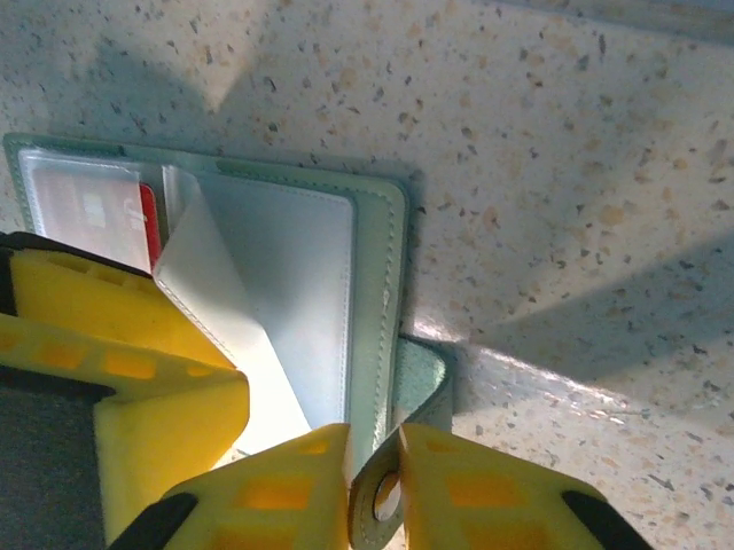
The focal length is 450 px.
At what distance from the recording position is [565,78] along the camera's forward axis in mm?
86

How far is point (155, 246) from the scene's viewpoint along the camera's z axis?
14.0 cm

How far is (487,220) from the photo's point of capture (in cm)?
10.1

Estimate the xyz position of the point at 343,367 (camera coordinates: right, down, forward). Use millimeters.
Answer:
(-7, 24, 123)

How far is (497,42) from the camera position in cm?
8.9

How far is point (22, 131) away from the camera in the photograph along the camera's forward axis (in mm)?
172

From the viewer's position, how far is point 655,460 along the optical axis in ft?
0.329

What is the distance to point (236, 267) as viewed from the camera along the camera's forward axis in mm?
130

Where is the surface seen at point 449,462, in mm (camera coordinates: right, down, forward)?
(13, 29, 72)

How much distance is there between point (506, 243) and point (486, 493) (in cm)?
5.3

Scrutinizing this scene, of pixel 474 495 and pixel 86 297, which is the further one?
pixel 86 297

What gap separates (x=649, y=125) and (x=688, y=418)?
2.43 inches

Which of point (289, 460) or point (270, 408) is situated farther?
point (270, 408)

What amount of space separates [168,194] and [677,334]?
134 millimetres

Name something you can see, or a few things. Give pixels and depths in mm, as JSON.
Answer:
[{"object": "card holder", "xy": [304, 276], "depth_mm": 120}]

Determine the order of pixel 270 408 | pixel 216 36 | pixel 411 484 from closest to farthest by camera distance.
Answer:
pixel 411 484 → pixel 216 36 → pixel 270 408

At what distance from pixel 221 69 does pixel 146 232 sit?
5.5 centimetres

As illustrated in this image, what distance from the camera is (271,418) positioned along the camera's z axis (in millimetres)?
145
